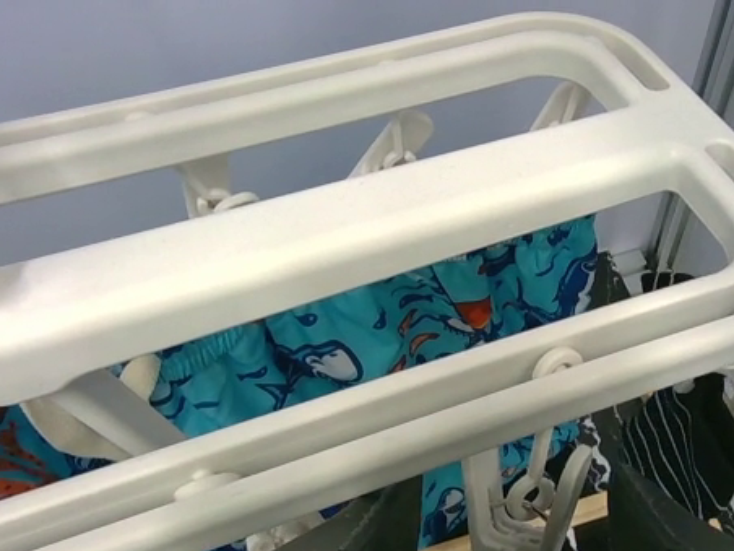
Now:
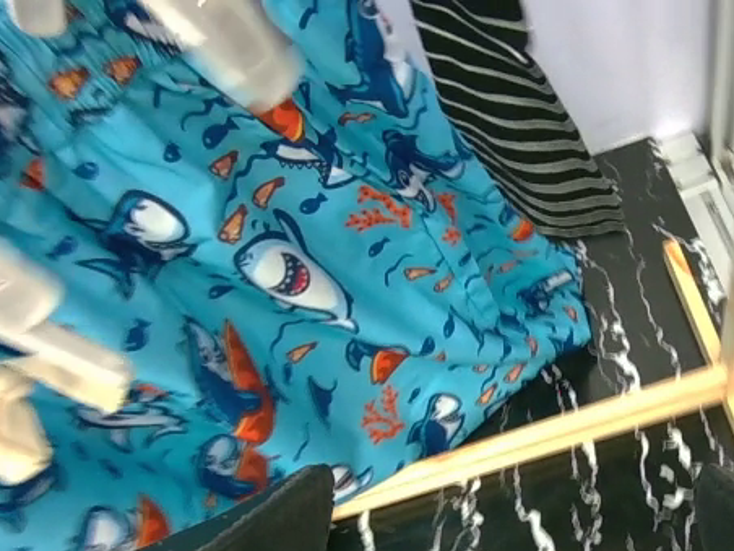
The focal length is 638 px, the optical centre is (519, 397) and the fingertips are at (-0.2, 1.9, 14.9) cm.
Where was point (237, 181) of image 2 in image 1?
[405, 335]
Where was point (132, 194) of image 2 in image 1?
[332, 343]
